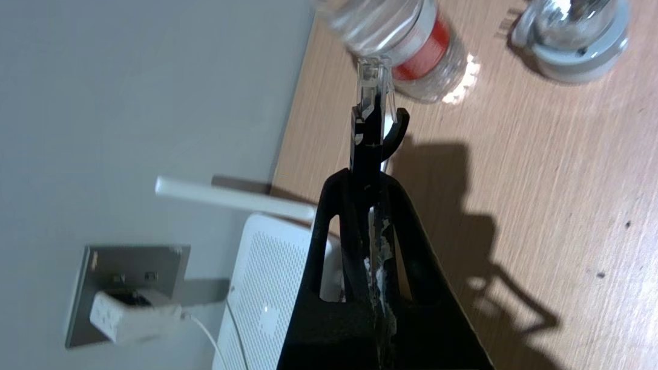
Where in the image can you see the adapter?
(124, 320)

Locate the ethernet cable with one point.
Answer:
(370, 94)

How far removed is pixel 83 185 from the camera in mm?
298

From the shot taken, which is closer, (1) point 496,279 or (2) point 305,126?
(1) point 496,279

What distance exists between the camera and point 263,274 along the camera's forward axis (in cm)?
43.0

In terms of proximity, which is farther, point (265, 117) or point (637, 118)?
point (265, 117)

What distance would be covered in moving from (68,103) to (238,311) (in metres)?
0.273

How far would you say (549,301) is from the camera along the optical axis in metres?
0.310

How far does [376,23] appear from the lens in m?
0.242

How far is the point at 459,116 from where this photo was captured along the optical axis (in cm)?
37.4

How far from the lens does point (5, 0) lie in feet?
0.806

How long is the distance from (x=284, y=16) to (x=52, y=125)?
9.48 inches

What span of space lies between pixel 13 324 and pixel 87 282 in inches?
2.09

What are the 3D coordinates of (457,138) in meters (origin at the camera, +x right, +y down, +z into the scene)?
(0.121, -0.044, 0.374)

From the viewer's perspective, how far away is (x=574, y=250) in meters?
0.305

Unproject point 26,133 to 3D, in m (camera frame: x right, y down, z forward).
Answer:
(-0.204, -0.034, 0.265)

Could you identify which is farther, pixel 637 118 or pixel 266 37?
pixel 266 37

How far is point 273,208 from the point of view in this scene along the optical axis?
1.152 feet

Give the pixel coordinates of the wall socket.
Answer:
(134, 263)

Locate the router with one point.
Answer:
(267, 282)

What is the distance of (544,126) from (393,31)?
169 mm
